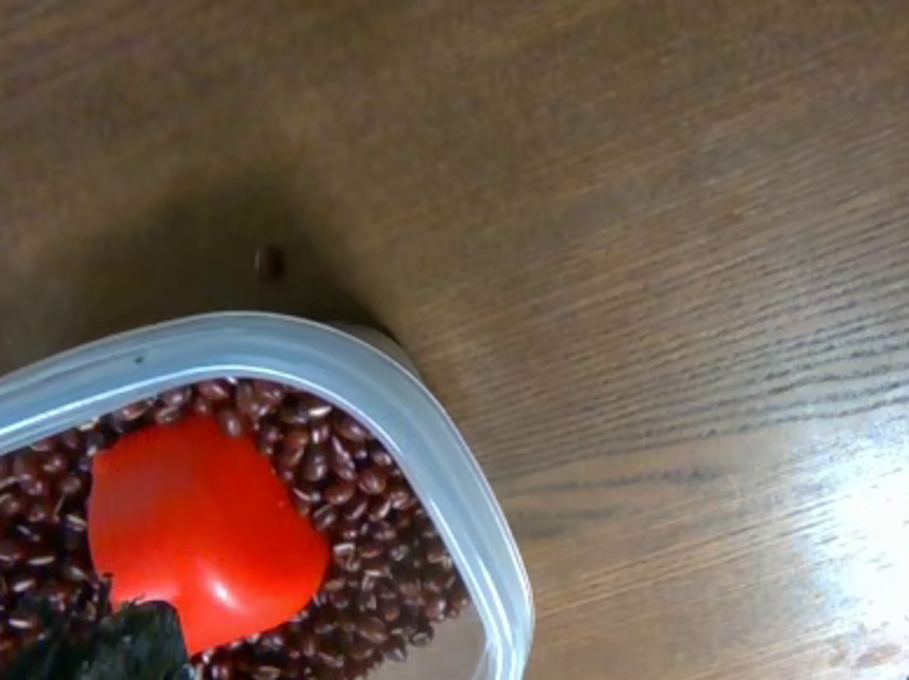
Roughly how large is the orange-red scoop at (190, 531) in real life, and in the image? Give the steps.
Actual size: about 5.5 cm
Edge pixels: (122, 440), (263, 629)
Size in pixels = sqrt((263 - 122)^2 + (629 - 440)^2) = 236 px
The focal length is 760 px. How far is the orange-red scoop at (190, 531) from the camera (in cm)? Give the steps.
Depth = focal length * actual size / size in pixels = 760 * 5.5 / 236 = 17.7 cm
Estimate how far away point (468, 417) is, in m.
0.224
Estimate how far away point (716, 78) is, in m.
0.193
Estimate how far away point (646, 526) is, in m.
0.239
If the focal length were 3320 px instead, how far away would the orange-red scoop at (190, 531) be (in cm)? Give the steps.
Depth = focal length * actual size / size in pixels = 3320 * 5.5 / 236 = 77.4 cm
